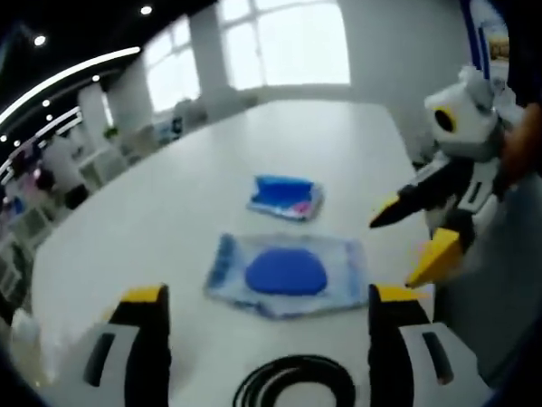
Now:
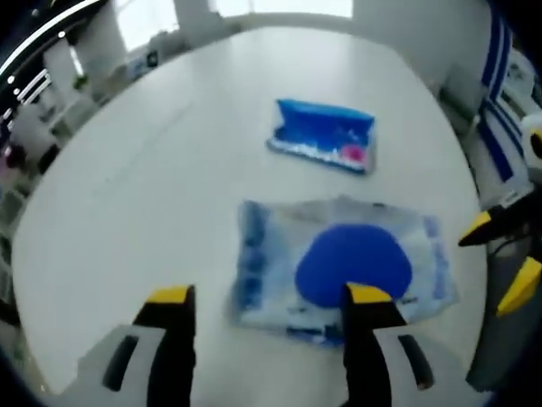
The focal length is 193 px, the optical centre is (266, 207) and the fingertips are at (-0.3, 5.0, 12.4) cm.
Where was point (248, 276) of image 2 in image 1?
[218, 270]
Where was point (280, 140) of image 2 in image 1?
[255, 203]
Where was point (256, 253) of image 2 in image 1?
[225, 259]
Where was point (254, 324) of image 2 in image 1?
[218, 296]
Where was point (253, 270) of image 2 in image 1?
[222, 267]
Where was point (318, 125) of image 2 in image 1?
[280, 191]
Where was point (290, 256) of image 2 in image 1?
[244, 263]
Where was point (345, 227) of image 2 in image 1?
[280, 249]
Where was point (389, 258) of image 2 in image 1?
[307, 268]
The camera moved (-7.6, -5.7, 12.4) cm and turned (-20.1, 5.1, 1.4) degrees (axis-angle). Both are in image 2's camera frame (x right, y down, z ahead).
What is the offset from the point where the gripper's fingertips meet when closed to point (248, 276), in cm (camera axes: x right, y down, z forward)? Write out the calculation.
In image 1: (218, 270)
Lens distortion: small
Corrected for the turn = (218, 270) rotated by (20.1, -5.1, -1.4) degrees = (203, 202)
Disparity in y = 202 - 276 = -74 px
Pixels from centre = 202 - 207 = -5 px
Depth = (focal length · move down - pixels from centre · move ahead) / disparity = (193 · (-5.7) - (-5) · 12.4) / (-74) = (-1100.1 - (-62)) / (-74) = -1038.1 / (-74) = 14.0 cm
Right of the camera ≈ -1.3 cm
Down from the camera ≈ 5.3 cm
From the fingertips = (right, down, depth) - fingertips = (-1.3, 5.3, 14.0) - (-0.3, 5.0, 12.4) = (-1.0, 0.3, 1.6) cm
Between the fingers? no
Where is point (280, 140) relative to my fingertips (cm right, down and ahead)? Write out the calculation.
In image 1: (255, 203)
Lens distortion: small
Corrected for the turn = (255, 203) rotated by (20.1, -5.1, -1.4) degrees = (235, 132)
Disparity in x = 235 - 280 = -45 px
Pixels from centre = 235 - 266 = -31 px
Depth = (focal length · move right - pixels from centre · move ahead) / disparity = (193 · (-7.6) - (-31) · 12.4) / (-45) = (-1466.8 - (-384.4)) / (-45) = -1082.4 / (-45) = 24.1 cm
Right of the camera ≈ 1.8 cm
Down from the camera ≈ -8.8 cm
From the fingertips = (right, down, depth) - fingertips = (1.8, -8.8, 24.1) - (-0.3, 5.0, 12.4) = (2.1, -13.8, 11.7) cm
Between the fingers? no
